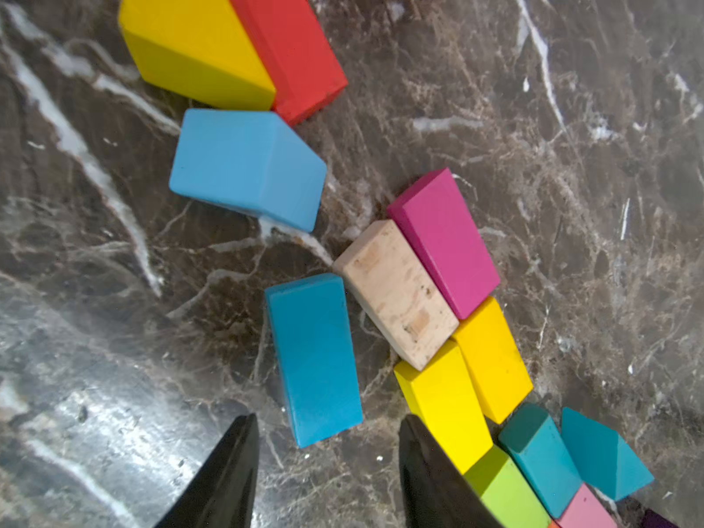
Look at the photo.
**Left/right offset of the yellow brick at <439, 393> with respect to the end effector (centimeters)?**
5 cm to the right.

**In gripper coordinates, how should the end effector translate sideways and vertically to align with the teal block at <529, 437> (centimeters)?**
11 cm to the right / 7 cm down.

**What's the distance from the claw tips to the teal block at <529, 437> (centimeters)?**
14 cm.

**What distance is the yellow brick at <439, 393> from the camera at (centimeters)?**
14 cm.

